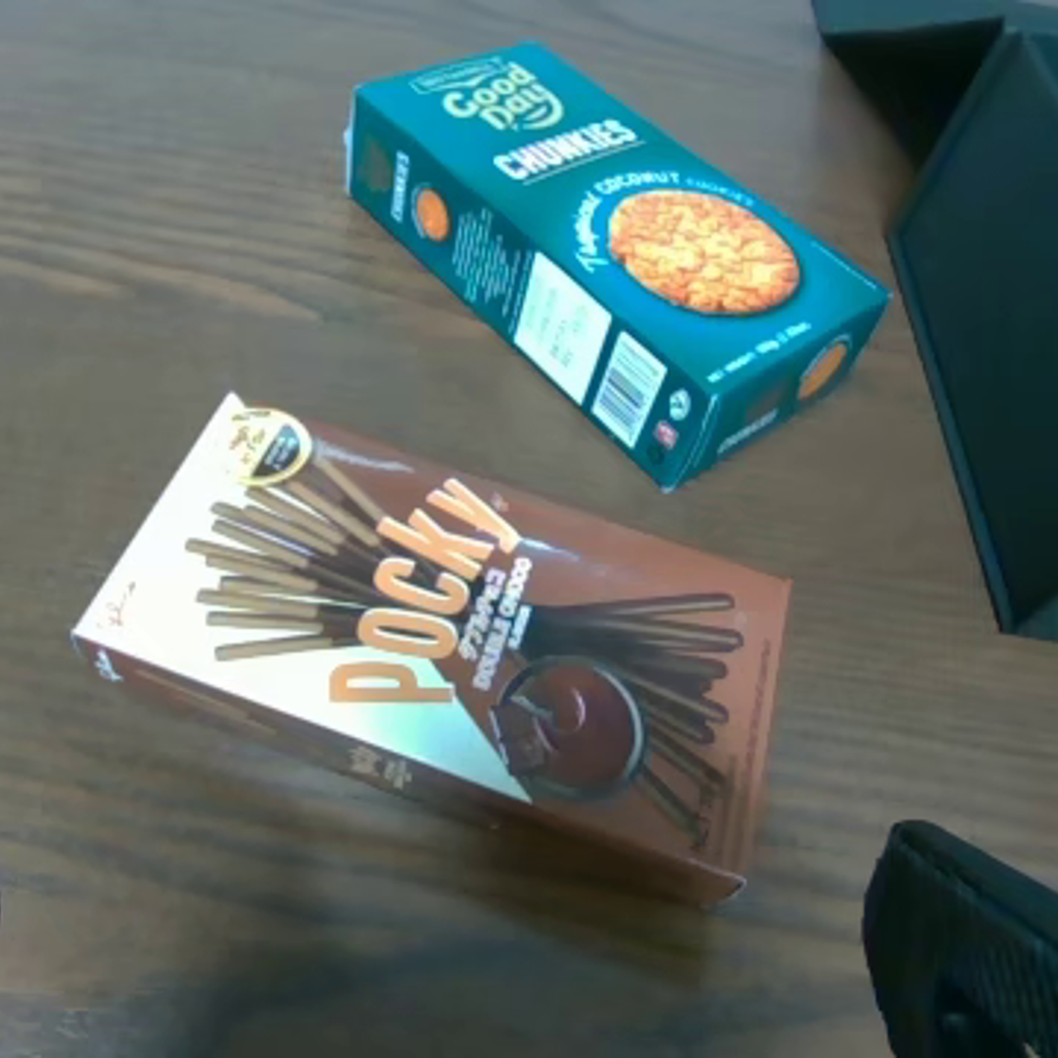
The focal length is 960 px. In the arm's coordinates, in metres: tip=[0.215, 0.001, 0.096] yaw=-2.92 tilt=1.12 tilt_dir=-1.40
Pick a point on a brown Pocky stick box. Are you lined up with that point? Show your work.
Brown Pocky stick box: at (506, 656)
Going straight down, the gripper lands at: (356, 1052)
Error right in the image: about 0.027 m
Error up in the image: about 0.074 m
Image right, in the arm's axes = (cos(yaw), sin(yaw)) = (cos(-2.92), sin(-2.92)) = (-0.976, -0.220)
Image up, in the arm's axes = (-sin(yaw), cos(yaw)) = (0.220, -0.976)
Move = error right * image right + error up * image up = 0.027 * (-0.976, -0.220) + 0.074 * (0.220, -0.976) = (-0.010, -0.078) m
Target = tip + move = (0.215, 0.001) + (-0.010, -0.078) = (0.205, -0.077) m
Distance to move = sqrt((-0.010)^2 + (-0.078)^2) = 0.079 m
Lined up (within 0.02 m)? 0.079 >= 0.02, so no
